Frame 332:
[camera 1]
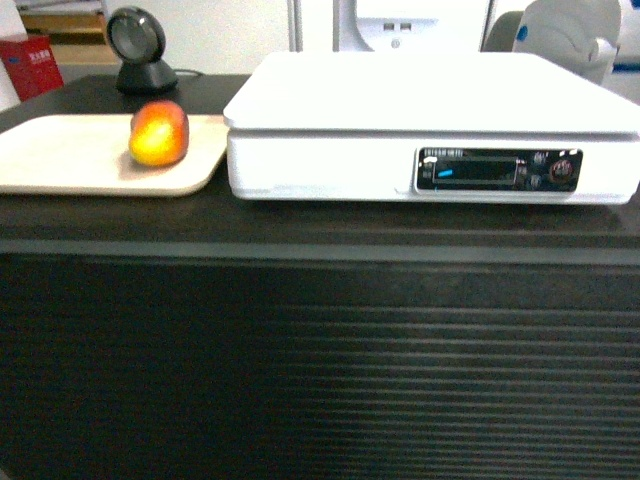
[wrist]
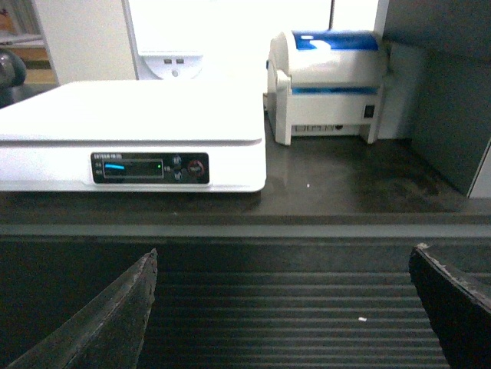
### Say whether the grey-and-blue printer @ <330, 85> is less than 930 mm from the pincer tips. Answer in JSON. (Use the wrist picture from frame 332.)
{"result": true}

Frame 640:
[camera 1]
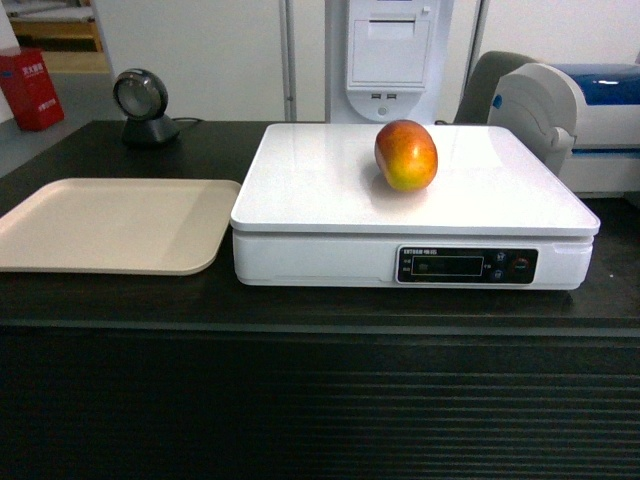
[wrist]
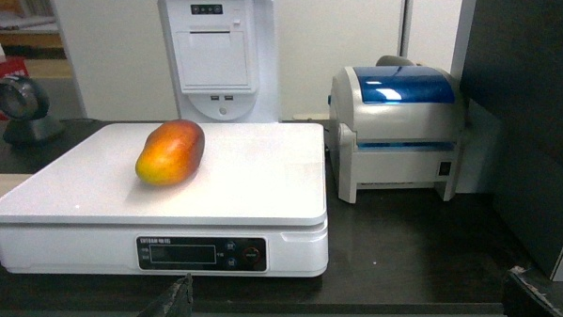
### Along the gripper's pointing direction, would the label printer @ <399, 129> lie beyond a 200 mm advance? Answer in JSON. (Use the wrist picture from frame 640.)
{"result": true}

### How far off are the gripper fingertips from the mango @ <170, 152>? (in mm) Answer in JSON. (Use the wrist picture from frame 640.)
{"result_mm": 348}

